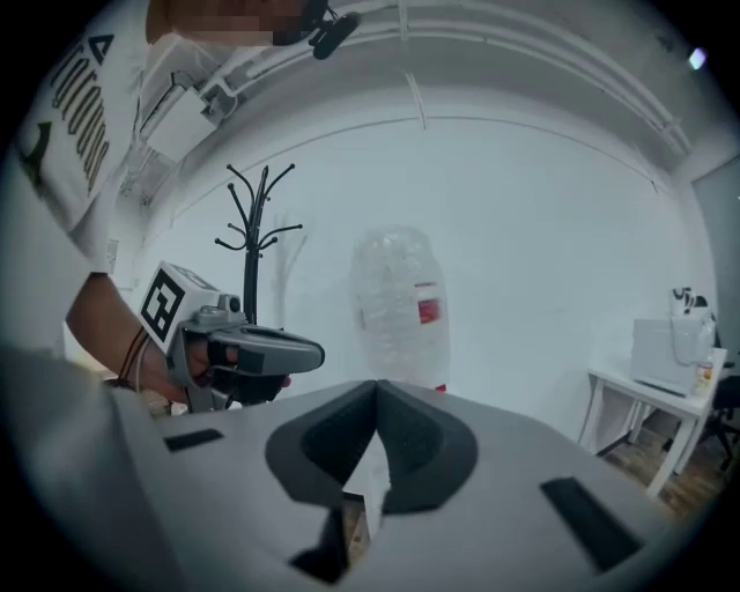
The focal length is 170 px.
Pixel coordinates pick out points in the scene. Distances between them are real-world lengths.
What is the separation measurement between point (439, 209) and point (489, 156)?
0.434 metres

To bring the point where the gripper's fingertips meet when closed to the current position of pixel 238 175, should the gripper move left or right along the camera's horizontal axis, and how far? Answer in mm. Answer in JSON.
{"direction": "left", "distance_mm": 536}

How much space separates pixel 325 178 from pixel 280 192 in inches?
11.78

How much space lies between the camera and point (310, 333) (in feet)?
2.492

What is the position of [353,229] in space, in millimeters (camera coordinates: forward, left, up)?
(745, 84, 287)

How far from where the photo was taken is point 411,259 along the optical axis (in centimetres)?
41.5

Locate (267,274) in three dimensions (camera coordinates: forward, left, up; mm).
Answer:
(845, 555, 104)

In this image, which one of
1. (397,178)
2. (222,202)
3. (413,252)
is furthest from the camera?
(222,202)

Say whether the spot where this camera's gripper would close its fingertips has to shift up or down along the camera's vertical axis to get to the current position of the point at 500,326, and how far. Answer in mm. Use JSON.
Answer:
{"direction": "down", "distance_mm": 75}

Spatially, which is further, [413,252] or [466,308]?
[466,308]

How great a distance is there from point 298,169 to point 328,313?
0.858m

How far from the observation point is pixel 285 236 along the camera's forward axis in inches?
32.77

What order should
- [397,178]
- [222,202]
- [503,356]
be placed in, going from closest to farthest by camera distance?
[503,356], [397,178], [222,202]

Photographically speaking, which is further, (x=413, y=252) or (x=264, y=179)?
(x=264, y=179)

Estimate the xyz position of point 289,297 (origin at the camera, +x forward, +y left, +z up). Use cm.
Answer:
(79.9, 40.0, -1.7)

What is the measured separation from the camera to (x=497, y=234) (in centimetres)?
61.3

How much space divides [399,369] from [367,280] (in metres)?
0.248

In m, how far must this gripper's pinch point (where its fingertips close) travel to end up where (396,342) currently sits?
0.333

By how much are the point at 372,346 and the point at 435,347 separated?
0.164 metres

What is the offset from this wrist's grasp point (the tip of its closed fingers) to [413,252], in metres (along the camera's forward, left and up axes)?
(0.308, -0.107, 0.155)

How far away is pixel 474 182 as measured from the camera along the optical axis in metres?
0.643

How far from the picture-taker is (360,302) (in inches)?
19.26

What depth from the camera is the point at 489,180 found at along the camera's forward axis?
24.67 inches

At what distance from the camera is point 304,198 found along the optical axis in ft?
2.690

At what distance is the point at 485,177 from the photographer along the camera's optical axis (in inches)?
24.88

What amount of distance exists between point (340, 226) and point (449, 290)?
21.51 inches

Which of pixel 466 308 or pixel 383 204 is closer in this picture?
pixel 466 308
